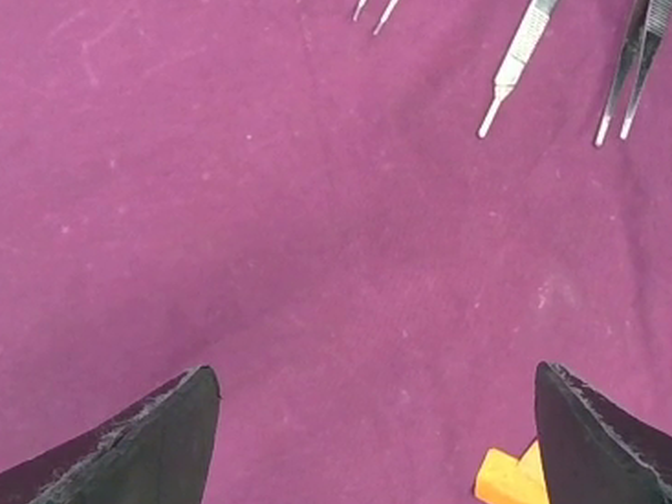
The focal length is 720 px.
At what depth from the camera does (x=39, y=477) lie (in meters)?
0.093

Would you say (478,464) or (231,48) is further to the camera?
(478,464)

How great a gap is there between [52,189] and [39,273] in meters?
0.028

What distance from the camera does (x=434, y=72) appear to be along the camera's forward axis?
264 mm

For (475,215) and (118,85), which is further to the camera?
(475,215)

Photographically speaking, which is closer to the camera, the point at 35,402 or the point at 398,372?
the point at 35,402

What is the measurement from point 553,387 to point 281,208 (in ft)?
0.483

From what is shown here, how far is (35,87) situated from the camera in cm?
24.1

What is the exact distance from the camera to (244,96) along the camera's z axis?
253 mm

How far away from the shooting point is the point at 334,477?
0.867 feet

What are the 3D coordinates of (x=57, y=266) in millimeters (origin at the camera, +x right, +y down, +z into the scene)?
(-90, 5, 245)

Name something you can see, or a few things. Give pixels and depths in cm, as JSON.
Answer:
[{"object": "small orange tag", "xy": [511, 482], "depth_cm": 27.6}]

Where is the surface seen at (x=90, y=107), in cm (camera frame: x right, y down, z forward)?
(-8.0, -4.8, 24.4)

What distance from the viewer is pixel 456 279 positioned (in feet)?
0.883

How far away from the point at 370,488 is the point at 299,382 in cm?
5.0

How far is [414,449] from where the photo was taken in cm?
26.9

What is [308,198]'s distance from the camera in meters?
0.258

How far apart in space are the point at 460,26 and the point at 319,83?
0.192ft
